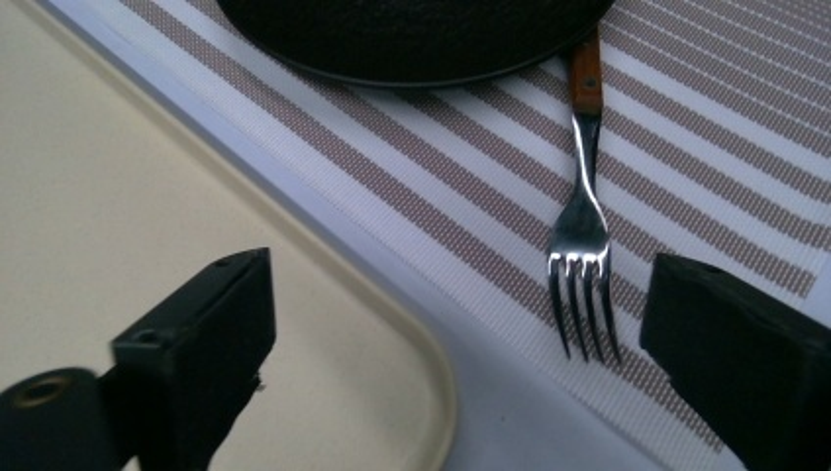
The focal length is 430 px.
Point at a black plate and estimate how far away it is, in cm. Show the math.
Position in the image: (379, 44)
Edge pixels: (255, 44), (571, 44)
Apparent span = 571 - 255 = 316 px
Actual span: about 13.6 cm
Depth = focal length * actual span / apparent span = 430 * 13.6 / 316 = 18.5 cm
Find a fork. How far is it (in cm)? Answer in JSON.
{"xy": [579, 242], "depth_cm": 17.0}
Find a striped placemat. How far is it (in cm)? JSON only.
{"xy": [439, 165], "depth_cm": 18.7}
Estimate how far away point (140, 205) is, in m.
0.179
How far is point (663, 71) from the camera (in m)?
0.205
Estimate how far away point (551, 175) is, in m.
0.184
